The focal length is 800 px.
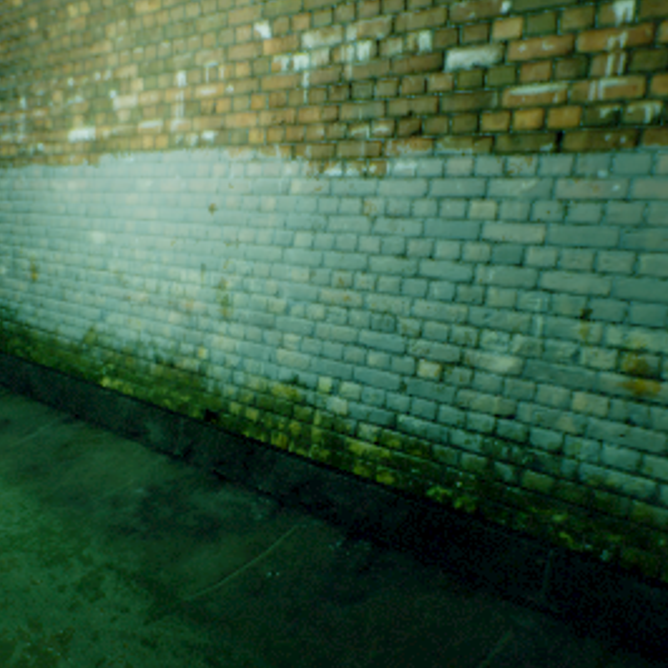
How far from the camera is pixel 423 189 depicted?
3.88 metres

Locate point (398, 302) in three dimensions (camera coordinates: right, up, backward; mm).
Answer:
(295, 130, -3957)

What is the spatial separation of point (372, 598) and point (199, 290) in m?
2.37

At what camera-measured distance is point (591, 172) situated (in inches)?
131

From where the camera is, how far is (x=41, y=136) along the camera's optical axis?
21.1 ft

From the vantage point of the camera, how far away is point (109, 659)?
2.95 m

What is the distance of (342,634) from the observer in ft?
10.6

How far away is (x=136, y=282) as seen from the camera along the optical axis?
5490mm

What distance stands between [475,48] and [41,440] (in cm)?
374

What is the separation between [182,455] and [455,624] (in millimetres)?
2278

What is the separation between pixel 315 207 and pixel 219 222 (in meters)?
0.80

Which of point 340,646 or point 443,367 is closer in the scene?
point 340,646

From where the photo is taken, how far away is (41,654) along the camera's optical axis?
313 cm

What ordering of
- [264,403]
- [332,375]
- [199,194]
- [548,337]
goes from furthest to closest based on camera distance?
1. [199,194]
2. [264,403]
3. [332,375]
4. [548,337]

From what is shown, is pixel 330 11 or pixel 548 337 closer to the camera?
pixel 548 337

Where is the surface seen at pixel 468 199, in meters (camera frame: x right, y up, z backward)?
(0.58, 0.57, -3.71)

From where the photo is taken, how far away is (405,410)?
3895 mm

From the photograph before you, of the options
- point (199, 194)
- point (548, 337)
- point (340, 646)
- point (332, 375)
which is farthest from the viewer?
point (199, 194)

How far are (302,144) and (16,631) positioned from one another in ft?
9.27

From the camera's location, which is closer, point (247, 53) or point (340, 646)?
point (340, 646)

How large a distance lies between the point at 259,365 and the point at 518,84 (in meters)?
2.01

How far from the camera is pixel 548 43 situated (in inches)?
136

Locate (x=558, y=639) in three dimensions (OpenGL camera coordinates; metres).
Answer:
(0.84, -1.17, -3.02)
